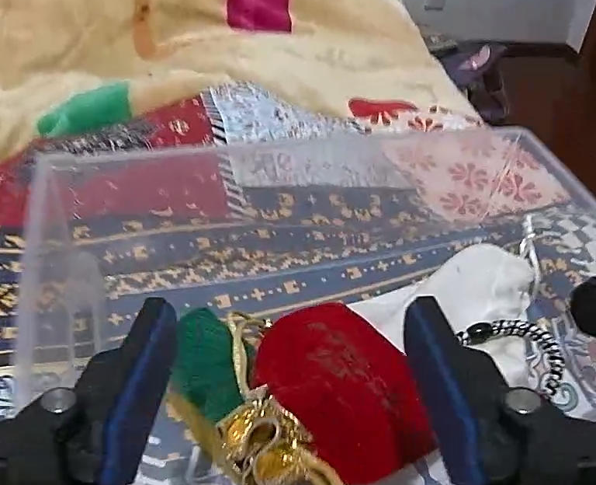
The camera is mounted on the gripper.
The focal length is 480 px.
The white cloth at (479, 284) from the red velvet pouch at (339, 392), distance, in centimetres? 10.8
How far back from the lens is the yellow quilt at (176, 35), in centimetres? 50.0
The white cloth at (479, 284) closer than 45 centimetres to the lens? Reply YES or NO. YES.
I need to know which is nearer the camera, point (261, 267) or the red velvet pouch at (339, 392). red velvet pouch at (339, 392)
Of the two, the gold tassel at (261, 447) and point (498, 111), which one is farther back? point (498, 111)
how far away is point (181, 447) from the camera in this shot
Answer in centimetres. 17.7
